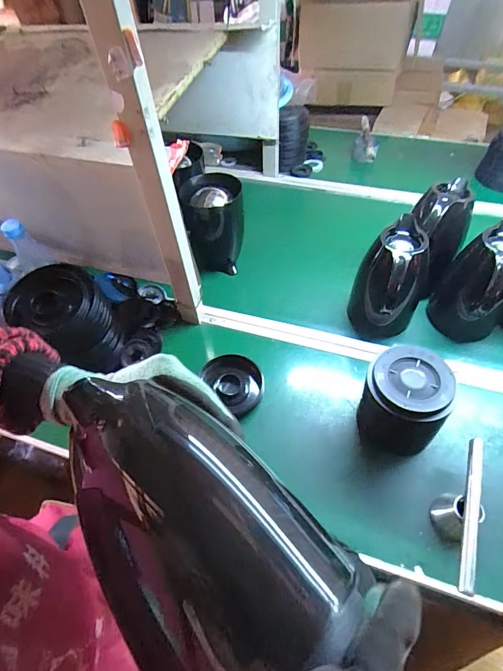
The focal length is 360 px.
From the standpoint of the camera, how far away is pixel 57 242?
2.541 ft

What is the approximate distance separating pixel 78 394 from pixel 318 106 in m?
1.596

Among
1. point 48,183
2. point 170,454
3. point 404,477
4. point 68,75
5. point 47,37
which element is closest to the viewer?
point 170,454

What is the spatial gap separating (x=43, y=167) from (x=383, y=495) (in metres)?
0.763

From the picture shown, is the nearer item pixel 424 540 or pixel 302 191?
pixel 424 540

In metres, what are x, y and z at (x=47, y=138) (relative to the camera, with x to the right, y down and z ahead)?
(-0.342, -0.330, 0.612)

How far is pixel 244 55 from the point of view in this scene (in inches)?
32.83

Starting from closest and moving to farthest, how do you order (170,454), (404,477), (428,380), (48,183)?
(170,454)
(428,380)
(404,477)
(48,183)

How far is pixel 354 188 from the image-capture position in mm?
1002

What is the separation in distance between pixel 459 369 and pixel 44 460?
1382 millimetres

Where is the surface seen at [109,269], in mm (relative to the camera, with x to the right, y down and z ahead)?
(-309, -143, 794)

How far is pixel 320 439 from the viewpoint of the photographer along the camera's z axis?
0.622 metres

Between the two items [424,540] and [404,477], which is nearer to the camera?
[424,540]

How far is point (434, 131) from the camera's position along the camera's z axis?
138.0 cm

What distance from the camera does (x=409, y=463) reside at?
0.583 metres

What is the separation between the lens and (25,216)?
0.739 m

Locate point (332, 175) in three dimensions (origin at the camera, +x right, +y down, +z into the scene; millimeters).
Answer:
(244, -486, 1104)

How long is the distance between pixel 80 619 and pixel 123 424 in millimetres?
188

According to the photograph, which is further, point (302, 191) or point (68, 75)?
point (302, 191)

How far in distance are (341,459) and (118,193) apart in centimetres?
56.9

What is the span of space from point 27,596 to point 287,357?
0.535 metres

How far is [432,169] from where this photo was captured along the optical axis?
112.7 cm

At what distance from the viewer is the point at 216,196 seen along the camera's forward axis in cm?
74.9
